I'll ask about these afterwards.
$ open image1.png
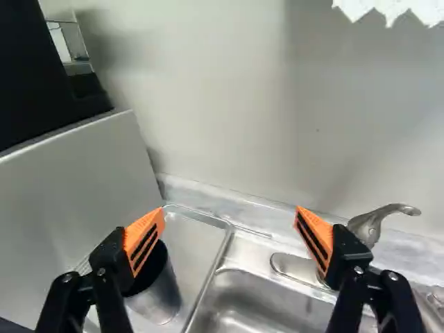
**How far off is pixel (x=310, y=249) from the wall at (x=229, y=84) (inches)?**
12.3

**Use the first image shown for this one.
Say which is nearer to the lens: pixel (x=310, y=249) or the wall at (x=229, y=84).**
pixel (x=310, y=249)

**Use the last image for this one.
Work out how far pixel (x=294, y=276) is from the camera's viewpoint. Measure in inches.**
14.9

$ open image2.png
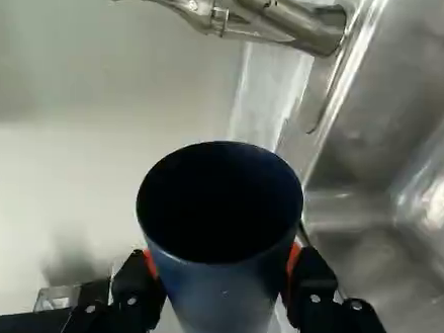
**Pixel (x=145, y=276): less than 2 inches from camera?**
No

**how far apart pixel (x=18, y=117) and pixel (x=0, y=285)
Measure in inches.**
19.1

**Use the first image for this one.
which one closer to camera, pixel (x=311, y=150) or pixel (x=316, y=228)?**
pixel (x=316, y=228)

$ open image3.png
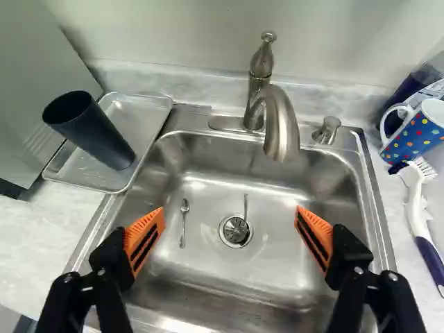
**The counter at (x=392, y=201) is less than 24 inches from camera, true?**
Yes

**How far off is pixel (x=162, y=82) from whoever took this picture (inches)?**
19.6

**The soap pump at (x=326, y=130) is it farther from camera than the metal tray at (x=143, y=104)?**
No

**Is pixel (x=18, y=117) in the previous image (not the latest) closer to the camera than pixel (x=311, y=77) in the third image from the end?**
No

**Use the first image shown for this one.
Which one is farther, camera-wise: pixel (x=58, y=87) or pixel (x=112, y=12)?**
pixel (x=112, y=12)

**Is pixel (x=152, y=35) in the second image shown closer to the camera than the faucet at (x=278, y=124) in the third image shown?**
No

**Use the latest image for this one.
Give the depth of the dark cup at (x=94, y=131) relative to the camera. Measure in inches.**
12.1

